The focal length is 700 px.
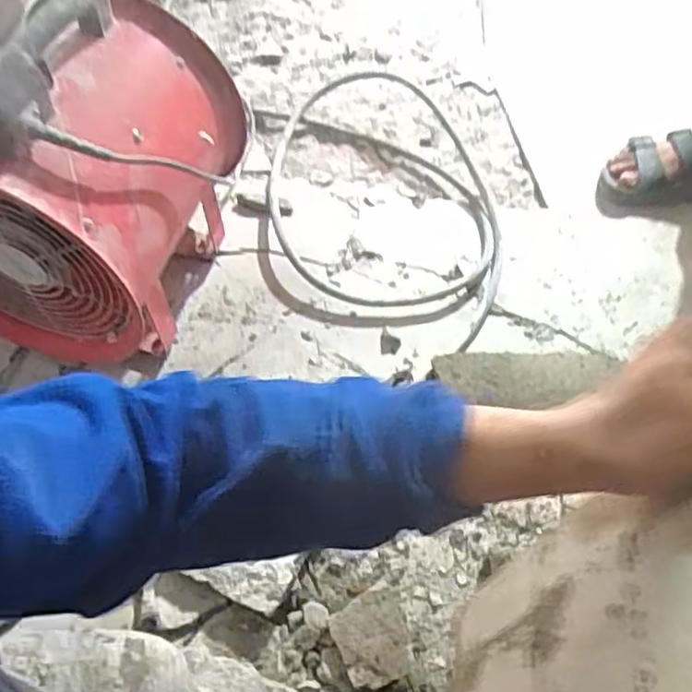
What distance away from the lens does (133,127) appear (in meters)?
0.688

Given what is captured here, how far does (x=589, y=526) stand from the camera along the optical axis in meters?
0.418

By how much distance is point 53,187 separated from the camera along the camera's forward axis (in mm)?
630

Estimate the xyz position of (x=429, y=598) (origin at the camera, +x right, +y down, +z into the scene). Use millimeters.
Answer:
(88, 265, 735)

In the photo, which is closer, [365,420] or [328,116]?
[365,420]

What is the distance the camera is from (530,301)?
0.953m

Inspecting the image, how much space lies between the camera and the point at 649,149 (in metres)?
1.093

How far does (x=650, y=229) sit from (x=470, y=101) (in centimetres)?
39.8

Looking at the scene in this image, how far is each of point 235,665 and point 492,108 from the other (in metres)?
0.953

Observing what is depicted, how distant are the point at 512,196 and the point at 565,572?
0.768 meters

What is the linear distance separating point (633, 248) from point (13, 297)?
82.8cm

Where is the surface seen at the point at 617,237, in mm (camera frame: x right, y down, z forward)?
(401, -160, 1032)

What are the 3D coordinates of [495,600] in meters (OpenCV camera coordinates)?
(0.116, 0.197, 0.543)

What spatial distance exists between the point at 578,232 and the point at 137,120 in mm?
643

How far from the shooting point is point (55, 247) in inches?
26.31

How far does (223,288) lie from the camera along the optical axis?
938 millimetres

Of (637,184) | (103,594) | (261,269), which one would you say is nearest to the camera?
(103,594)

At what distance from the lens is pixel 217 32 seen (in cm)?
128.5

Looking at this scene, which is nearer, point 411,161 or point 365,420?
point 365,420

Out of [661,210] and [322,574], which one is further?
[661,210]

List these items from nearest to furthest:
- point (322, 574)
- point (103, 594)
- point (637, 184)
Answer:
1. point (103, 594)
2. point (322, 574)
3. point (637, 184)

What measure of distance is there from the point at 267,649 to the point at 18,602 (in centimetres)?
46.8

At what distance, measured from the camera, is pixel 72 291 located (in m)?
0.728
